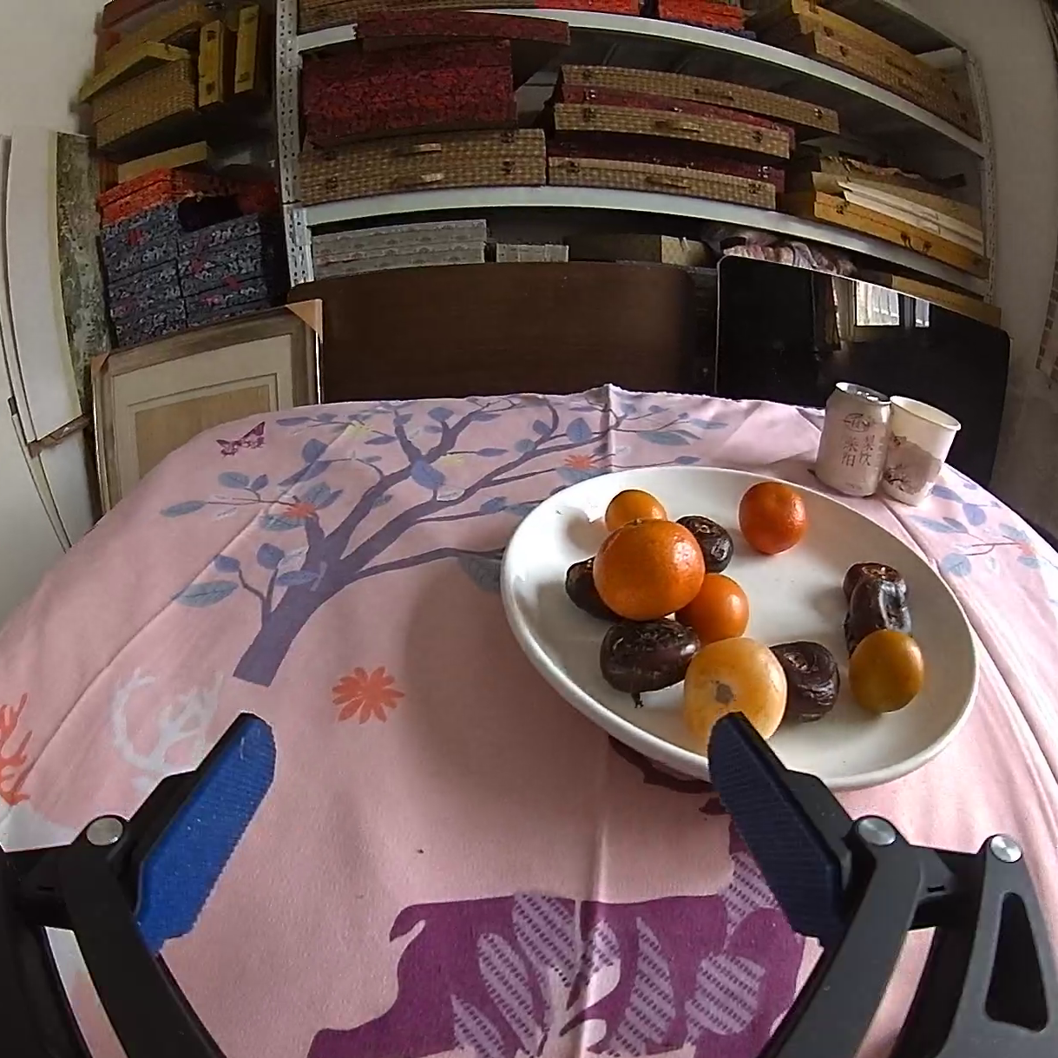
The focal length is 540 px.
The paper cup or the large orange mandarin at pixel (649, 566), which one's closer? the large orange mandarin
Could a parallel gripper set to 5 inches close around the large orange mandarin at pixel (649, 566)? yes
